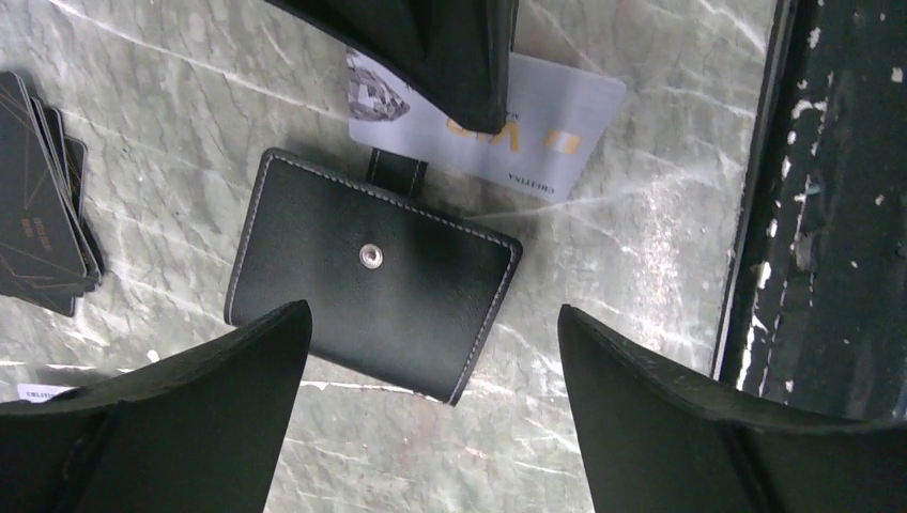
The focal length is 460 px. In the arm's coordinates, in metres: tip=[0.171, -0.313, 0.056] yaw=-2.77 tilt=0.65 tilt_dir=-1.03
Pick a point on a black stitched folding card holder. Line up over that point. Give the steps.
Black stitched folding card holder: at (398, 271)
Where the gripper would land: (447, 285)
Error right in the picture ≈ -0.019 m
Error up in the picture ≈ 0.004 m
Picture right, in the arm's axes = (cos(yaw), sin(yaw)) = (cos(-2.77), sin(-2.77)) = (-0.932, -0.363)
Picture up, in the arm's axes = (-sin(yaw), cos(yaw)) = (0.363, -0.932)
Move = error right × picture right + error up × picture up = -0.019 × (-0.932, -0.363) + 0.004 × (0.363, -0.932) = (0.019, 0.003) m
Target = tip + move = (0.171, -0.313) + (0.019, 0.003) = (0.190, -0.310) m
Length of the move = √(0.019² + 0.003²) = 0.019 m
Lined up already (within 0.02 m)? 0.019 < 0.02, so yes
